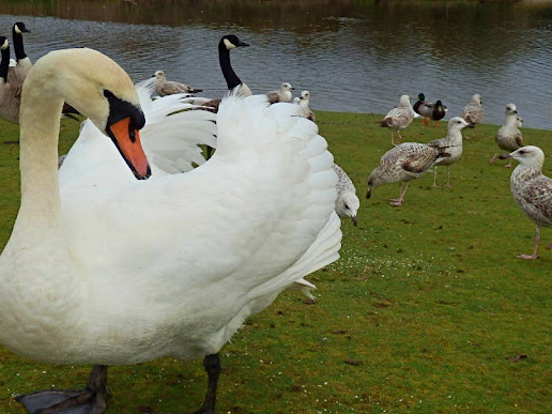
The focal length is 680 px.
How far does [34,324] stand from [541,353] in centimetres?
377

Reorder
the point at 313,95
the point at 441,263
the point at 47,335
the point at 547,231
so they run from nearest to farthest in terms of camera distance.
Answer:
the point at 47,335
the point at 441,263
the point at 547,231
the point at 313,95

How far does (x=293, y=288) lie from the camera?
4.59m

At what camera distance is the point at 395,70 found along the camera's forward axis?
28.9m

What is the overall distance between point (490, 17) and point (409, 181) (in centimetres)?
4228

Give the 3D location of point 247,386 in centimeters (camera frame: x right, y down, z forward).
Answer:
(-18, 116, 442)

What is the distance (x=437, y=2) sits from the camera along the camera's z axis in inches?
2266

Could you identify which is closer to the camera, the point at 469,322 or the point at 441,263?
the point at 469,322

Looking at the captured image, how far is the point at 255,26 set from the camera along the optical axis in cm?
3900

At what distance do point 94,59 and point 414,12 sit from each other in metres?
50.1

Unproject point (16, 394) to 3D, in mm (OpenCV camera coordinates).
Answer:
(-1566, 1130, 4073)

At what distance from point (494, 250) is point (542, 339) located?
2.50 metres

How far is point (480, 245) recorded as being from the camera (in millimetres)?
7955

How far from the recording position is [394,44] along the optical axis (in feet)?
116

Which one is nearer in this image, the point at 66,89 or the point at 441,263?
the point at 66,89

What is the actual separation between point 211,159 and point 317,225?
2.45ft

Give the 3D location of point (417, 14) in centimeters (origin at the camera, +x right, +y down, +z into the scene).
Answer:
(1008, -1370, 4871)

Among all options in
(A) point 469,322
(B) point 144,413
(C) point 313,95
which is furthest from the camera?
(C) point 313,95

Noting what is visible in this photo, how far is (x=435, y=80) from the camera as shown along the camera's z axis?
27.2m

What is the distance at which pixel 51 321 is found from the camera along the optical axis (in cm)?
312

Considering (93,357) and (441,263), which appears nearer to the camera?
(93,357)

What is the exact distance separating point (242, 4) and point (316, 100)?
28205mm

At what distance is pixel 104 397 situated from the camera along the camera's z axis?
415 centimetres
